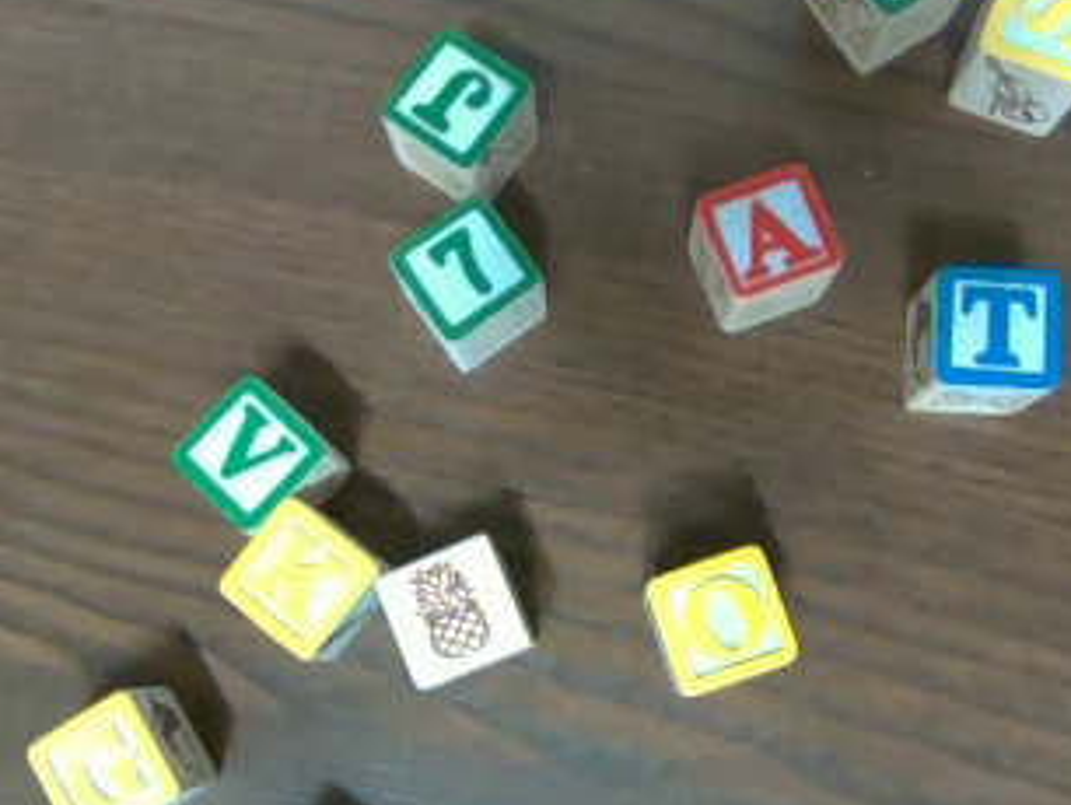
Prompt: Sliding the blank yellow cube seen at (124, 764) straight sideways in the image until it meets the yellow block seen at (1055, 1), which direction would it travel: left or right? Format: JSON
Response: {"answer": "right"}

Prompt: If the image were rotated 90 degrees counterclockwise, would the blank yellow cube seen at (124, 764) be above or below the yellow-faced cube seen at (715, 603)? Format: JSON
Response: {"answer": "below"}

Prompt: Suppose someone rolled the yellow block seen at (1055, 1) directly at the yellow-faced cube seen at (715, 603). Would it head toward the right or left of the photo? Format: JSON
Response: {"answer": "left"}

